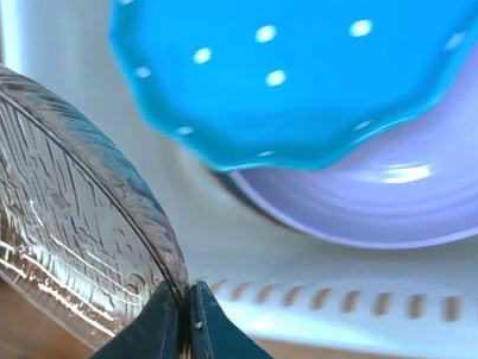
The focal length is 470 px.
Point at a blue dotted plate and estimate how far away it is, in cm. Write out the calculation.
Location: (270, 54)
Endpoints: (117, 55), (466, 55)
Size in the image = 466 - 117 = 349 px
True size: about 17.2 cm
Distance = focal length * true size / size in the image = 470 * 17.2 / 349 = 23.2 cm
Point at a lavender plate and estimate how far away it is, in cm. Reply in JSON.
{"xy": [458, 171], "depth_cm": 22.3}
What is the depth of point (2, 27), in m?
0.262
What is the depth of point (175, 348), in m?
0.095
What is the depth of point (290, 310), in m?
0.191
